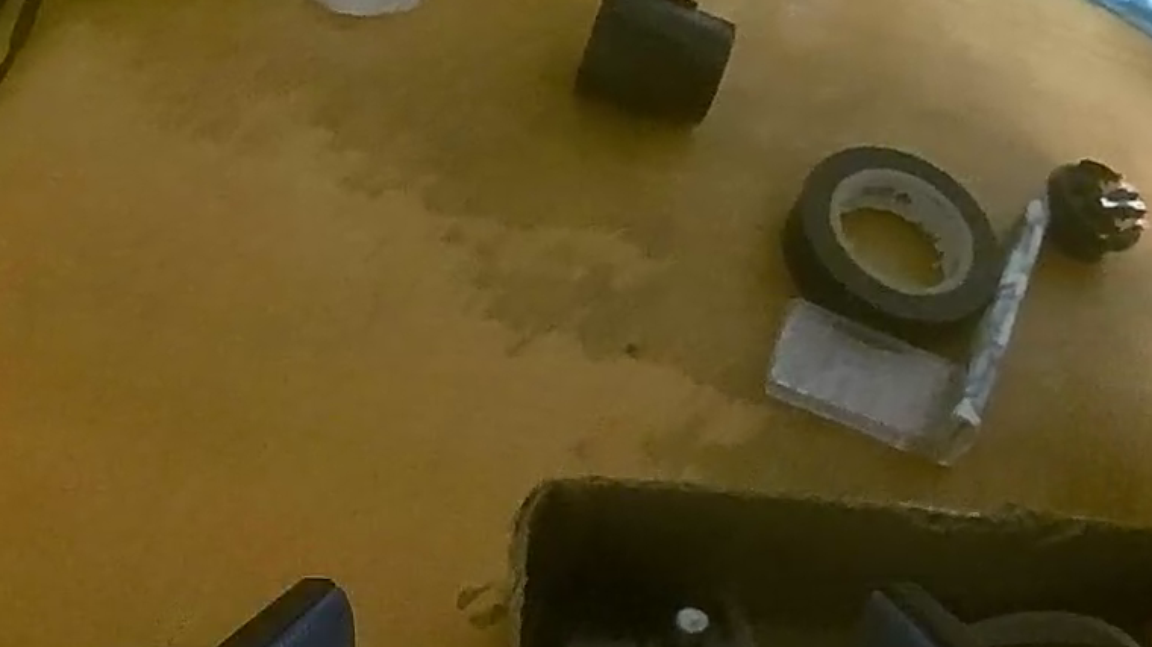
**Is the black tape roll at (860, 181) less or more of a hazard to an arm working on the left side of the view than to one on the right?**
Less.

**Splitting the image down the middle, would the right piece hold less or more of the black tape roll than the left piece?**
More.

